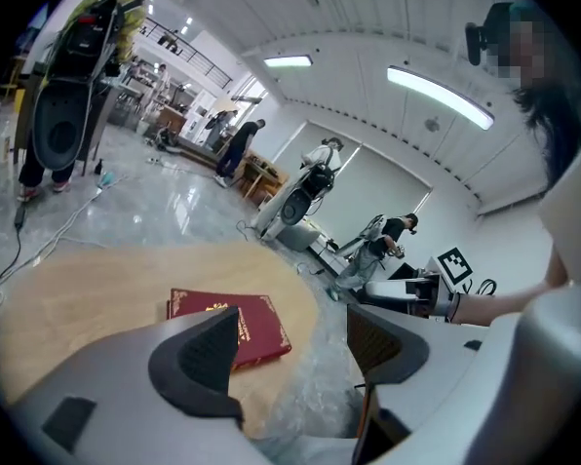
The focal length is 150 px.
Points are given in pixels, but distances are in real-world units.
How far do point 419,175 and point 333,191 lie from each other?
172.4 centimetres

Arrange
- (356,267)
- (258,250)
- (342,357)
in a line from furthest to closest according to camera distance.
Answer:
(356,267), (342,357), (258,250)

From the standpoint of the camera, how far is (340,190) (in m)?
2.908

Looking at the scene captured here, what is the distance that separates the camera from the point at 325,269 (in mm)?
2646

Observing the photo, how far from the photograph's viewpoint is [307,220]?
307.8cm

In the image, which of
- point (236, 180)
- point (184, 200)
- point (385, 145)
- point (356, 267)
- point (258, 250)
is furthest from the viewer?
point (236, 180)

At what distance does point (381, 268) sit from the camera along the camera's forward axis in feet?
7.473

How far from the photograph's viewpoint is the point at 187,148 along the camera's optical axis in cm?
261.9

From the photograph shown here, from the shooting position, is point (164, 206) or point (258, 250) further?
point (164, 206)

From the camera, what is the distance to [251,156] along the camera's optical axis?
3.172 meters

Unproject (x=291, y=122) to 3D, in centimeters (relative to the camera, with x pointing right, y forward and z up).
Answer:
(3.3, 349.9, 302.3)

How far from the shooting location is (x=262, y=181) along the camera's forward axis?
299.1 centimetres

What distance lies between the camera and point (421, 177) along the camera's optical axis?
209.9 centimetres

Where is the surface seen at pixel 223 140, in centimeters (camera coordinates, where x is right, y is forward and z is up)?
(-203.3, 386.7, 280.3)

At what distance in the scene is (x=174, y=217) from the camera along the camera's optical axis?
111.4cm

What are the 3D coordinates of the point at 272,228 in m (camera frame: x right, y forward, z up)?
(-0.236, 1.907, 0.051)

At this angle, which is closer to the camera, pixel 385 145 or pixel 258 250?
pixel 258 250

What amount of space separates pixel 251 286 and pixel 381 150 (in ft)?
10.936

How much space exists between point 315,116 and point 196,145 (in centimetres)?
305.8

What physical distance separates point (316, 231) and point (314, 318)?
1941 mm

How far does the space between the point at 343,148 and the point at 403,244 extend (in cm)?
234.6

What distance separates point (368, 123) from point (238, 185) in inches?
124.59

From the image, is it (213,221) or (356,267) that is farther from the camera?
(356,267)
